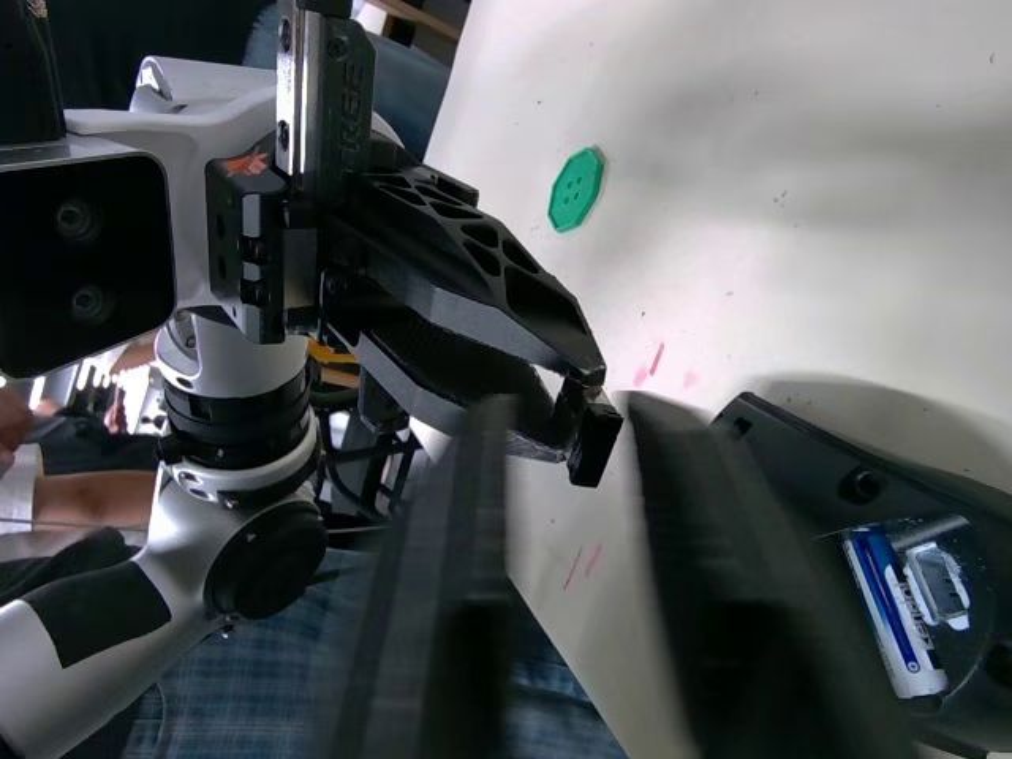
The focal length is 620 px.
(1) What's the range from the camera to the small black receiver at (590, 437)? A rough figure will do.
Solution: About 4 in
